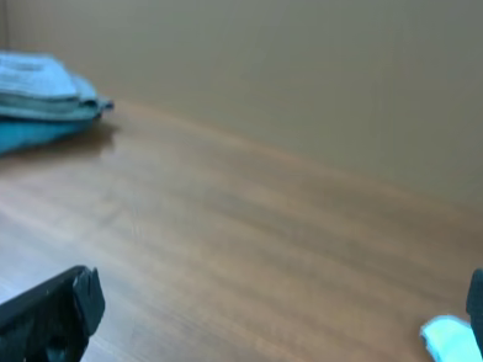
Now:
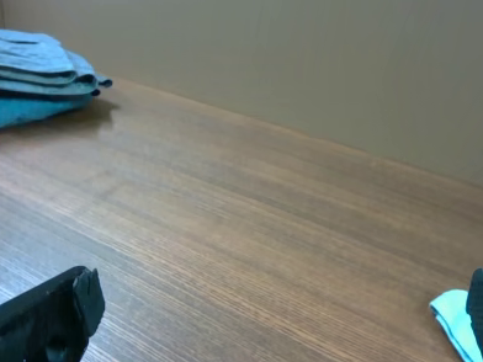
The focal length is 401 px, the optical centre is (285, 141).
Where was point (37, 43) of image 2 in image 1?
[42, 68]
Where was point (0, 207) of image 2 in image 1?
[5, 234]
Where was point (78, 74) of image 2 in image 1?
[81, 99]
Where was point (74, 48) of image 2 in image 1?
[77, 69]
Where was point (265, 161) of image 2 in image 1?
[263, 186]
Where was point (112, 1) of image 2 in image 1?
[115, 25]
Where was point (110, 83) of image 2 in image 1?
[112, 106]
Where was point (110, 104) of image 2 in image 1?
[111, 125]
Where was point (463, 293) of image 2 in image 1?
[453, 319]
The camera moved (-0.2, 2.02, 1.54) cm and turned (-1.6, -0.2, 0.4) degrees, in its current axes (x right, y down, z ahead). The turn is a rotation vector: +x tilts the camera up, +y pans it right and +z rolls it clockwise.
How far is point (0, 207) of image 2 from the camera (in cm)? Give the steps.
In image 1: (5, 234)
Lens distortion: small
With the camera's turn undone = (5, 234) rotated by (1.6, 0.2, -0.4) degrees = (9, 224)
Shift in y = 224 - 207 = 17 px
Pixels from centre = 224 - 141 = 83 px
Depth = (focal length * move down - pixels from centre * move ahead) / shift = (401 * 2.02 - 83 * 1.54) / 17 = (810.02 - 127.82) / 17 = 682.2 / 17 = 40.1 cm
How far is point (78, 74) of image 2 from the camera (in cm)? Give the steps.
In image 1: (81, 99)
Lens distortion: small
With the camera's turn undone = (81, 99) rotated by (1.6, 0.2, -0.4) degrees = (82, 89)
Shift in y = 89 - 74 = 15 px
Pixels from centre = 89 - 141 = -52 px
Depth = (focal length * move down - pixels from centre * move ahead) / shift = (401 * 2.02 - (-52) * 1.54) / 15 = (810.02 - (-80.08)) / 15 = 890.1 / 15 = 59.3 cm
